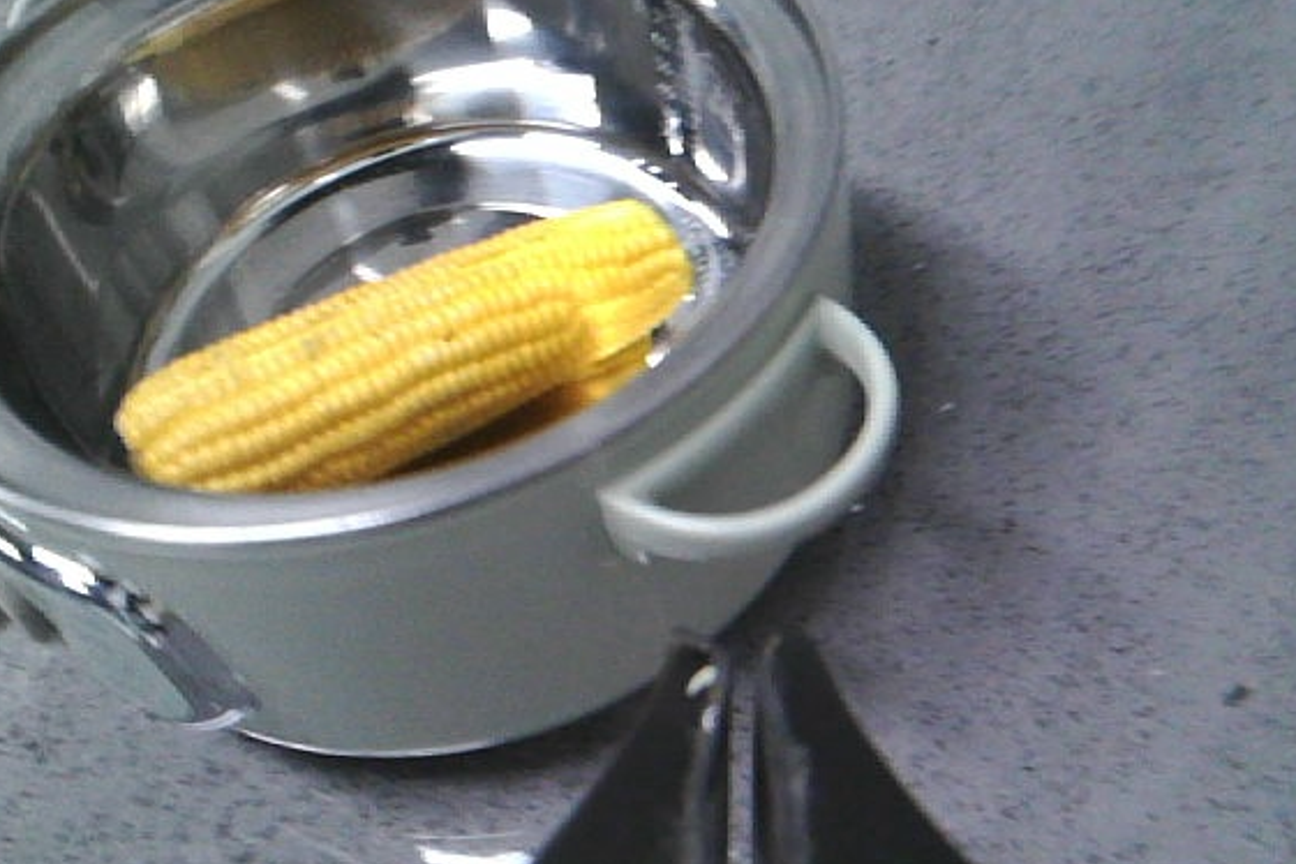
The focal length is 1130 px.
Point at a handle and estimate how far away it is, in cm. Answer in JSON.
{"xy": [643, 527], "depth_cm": 23.1}
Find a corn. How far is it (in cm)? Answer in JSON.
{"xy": [336, 393], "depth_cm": 28.0}
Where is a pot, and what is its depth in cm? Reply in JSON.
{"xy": [329, 86], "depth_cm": 37.1}
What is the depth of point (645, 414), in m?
0.227
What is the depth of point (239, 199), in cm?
37.1
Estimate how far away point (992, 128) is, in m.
0.480
